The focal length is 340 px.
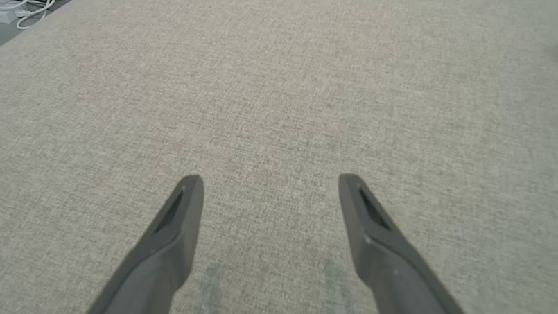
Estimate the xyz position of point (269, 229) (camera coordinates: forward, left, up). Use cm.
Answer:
(14.5, 0.4, -3.0)

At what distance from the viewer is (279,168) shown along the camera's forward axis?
0.532 feet

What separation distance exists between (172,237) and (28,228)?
11.2 cm

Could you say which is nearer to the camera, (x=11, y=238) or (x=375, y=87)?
(x=11, y=238)

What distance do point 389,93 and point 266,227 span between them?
0.10 m

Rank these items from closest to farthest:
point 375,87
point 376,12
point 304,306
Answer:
point 304,306, point 375,87, point 376,12

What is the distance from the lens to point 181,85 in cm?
20.0

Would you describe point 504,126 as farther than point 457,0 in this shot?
No

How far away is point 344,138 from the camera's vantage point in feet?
0.56

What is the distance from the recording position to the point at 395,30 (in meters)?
0.23

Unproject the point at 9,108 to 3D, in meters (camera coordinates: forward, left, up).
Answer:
(0.197, 0.160, 0.029)

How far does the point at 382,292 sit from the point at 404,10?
0.785 feet

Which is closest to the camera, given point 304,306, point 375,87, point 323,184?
point 304,306

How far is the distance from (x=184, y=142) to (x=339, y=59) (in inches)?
4.25

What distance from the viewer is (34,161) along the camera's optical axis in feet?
0.56

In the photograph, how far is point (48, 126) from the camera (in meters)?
0.18

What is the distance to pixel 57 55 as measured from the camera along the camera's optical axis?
0.754 feet

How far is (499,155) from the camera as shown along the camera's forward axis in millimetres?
163

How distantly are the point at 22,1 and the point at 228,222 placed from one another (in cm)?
140.9

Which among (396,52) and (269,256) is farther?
(396,52)

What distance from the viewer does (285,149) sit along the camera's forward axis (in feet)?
0.55

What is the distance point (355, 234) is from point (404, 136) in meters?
0.10

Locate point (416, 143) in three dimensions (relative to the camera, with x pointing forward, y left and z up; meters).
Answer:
(0.169, -0.067, 0.007)
